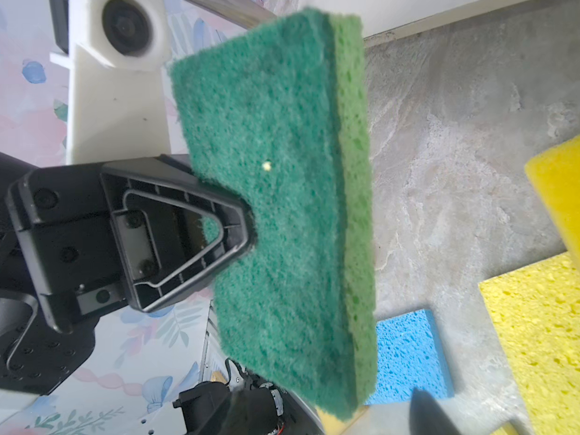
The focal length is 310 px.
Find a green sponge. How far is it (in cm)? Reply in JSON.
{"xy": [268, 94], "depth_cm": 9.0}
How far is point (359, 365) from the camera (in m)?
0.10
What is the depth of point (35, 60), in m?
0.47
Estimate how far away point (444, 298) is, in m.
0.30
